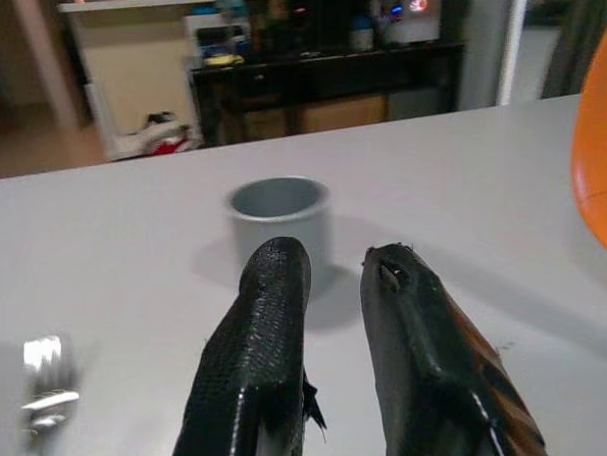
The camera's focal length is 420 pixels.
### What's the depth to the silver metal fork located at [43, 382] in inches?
11.1

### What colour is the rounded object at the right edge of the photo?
The rounded object at the right edge is orange.

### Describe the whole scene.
Two dark gripper fingers reach over a pale table that holds a grey cup, a fork and part of a rounded orange object. Behind the table, a blurry room shows a dark piece of furniture with various items on it, and a small pile of things on the floor to the left.

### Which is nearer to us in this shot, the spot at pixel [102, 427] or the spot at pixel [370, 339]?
spot at pixel [370, 339]

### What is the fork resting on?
On the pale tabletop.

